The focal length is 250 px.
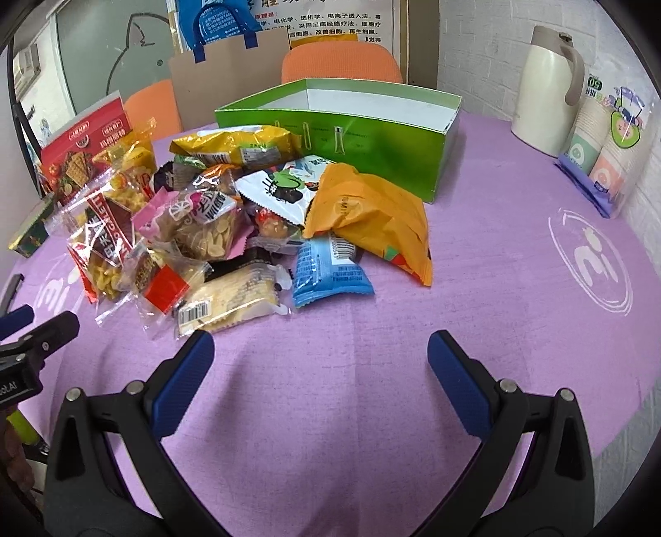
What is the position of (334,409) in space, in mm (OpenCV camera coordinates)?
(7, 72, 107)

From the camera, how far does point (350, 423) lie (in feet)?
0.333

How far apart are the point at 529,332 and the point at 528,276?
0.049 metres

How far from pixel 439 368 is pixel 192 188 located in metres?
0.203

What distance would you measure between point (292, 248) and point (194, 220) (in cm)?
6.5

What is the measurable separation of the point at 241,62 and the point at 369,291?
2.686 feet

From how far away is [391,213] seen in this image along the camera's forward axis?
143 millimetres

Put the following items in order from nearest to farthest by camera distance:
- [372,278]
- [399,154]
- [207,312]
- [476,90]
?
[207,312], [372,278], [399,154], [476,90]

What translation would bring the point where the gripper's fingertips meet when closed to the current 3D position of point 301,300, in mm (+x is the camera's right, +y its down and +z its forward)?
(-11, -14, 12)

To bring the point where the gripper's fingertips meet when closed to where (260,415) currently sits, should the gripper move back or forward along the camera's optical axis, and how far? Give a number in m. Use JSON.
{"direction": "back", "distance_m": 0.023}

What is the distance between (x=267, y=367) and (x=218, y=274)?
0.064 metres

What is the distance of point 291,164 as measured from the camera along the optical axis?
7.62 inches

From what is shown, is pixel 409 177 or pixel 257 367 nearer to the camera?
pixel 257 367

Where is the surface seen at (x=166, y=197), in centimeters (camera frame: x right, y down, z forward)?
(-11.4, -4.6, 15.9)

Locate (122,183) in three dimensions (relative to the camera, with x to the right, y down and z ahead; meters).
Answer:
(-0.161, -0.063, 0.154)

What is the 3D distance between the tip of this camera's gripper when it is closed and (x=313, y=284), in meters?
0.026

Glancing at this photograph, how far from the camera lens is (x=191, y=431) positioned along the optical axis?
3.88 inches

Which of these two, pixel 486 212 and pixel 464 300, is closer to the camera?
pixel 464 300

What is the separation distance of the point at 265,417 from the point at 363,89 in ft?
1.397

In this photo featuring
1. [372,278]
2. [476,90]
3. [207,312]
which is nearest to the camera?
[207,312]

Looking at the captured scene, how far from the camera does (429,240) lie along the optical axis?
0.176m

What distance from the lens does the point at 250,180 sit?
18.9cm

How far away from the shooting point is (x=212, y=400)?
111mm

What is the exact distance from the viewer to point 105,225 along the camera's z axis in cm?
14.6

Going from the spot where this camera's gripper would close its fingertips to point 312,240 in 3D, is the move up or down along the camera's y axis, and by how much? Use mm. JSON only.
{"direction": "up", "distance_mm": 48}

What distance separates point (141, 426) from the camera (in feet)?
0.147
